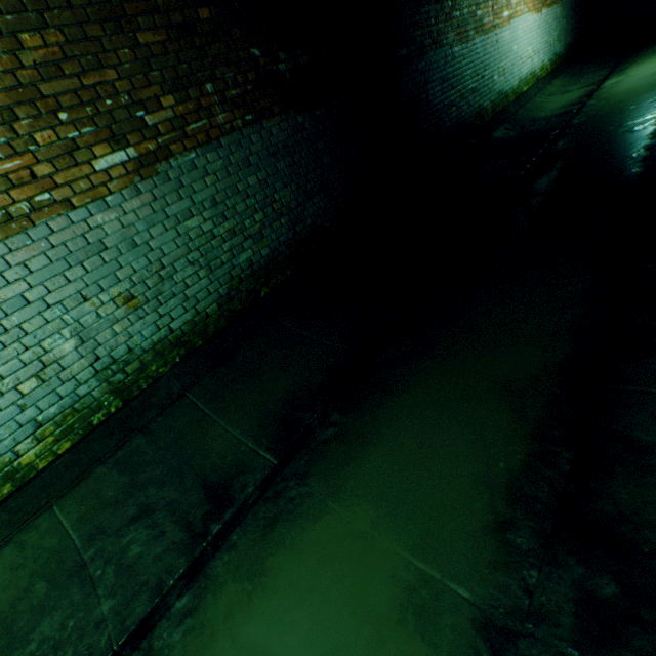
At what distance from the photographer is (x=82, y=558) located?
2.32 metres

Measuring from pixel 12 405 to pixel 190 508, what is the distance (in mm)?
1614

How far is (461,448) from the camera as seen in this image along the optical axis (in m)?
2.00

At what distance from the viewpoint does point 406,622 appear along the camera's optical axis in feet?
4.72

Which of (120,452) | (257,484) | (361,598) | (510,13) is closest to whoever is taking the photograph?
(361,598)

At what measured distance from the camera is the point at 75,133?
8.73 ft

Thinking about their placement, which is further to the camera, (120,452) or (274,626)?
(120,452)

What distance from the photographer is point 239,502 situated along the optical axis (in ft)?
7.40

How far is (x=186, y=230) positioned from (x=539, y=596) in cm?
365

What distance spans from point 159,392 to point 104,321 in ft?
2.63

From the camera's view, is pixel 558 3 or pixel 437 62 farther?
pixel 558 3

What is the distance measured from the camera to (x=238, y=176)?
3.65m

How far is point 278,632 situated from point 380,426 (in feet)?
4.21

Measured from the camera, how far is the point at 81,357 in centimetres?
281

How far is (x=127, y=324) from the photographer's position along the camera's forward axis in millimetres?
3021

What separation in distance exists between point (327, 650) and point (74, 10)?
446 cm

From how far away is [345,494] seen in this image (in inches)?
82.1

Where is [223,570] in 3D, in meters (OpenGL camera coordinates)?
(-0.64, -1.50, -2.03)

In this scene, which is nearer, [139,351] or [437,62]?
[139,351]

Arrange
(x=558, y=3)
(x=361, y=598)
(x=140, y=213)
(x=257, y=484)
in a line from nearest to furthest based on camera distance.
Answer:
(x=361, y=598) → (x=257, y=484) → (x=140, y=213) → (x=558, y=3)

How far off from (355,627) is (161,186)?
11.9ft

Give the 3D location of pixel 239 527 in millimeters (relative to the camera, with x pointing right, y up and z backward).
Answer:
(-606, -1362, -2240)

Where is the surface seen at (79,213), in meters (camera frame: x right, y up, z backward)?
(-2.07, 0.95, -2.73)
